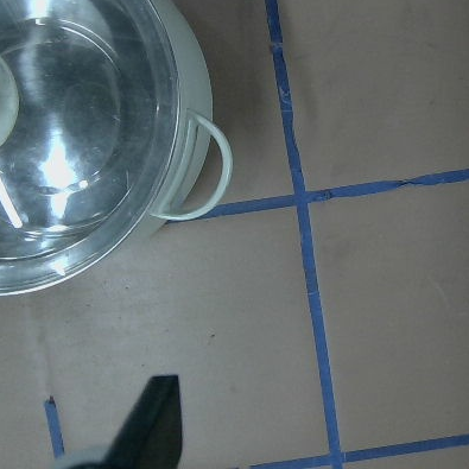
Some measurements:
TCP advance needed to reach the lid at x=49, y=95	27.6cm
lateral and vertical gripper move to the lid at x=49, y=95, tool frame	Left: 20.9cm, up: 9.6cm
